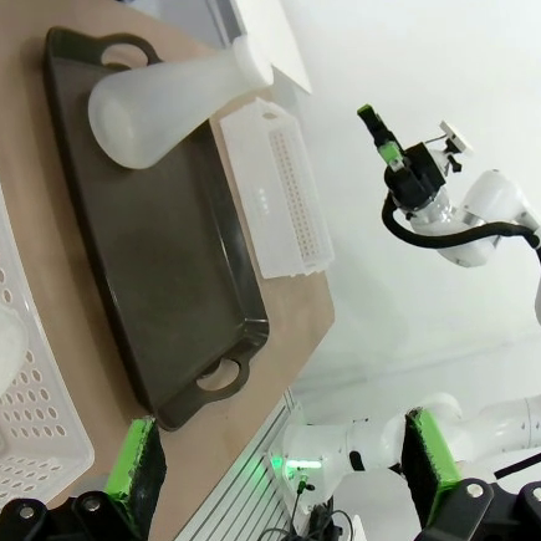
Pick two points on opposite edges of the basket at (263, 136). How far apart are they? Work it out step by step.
Real size ≈ 27.9 cm
Edge pixels: (253, 102), (300, 274)
Size in pixels = √((300 − 253)² + (274 − 102)²) = 178 px
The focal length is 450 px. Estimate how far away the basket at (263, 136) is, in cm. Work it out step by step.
Depth = focal length × real size ÷ size in pixels = 450 × 27.9 ÷ 178 = 70.5 cm
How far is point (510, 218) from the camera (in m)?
0.64
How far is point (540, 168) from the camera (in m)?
1.39
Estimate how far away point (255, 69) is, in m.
0.35
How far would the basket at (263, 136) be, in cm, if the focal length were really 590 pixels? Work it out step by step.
Depth = focal length × real size ÷ size in pixels = 590 × 27.9 ÷ 178 = 92.5 cm
